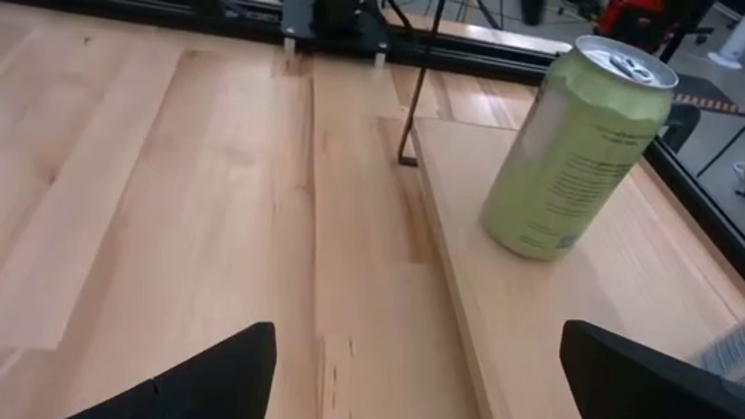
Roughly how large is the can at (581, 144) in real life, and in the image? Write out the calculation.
Real size ≈ 12.7 cm
Opposite edges: (525, 257), (630, 47)
Apparent size = √((630 - 525)² + (257 - 47)²) = 235 px
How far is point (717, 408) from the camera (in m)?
0.06
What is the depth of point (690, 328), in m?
0.29
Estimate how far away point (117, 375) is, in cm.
23.8
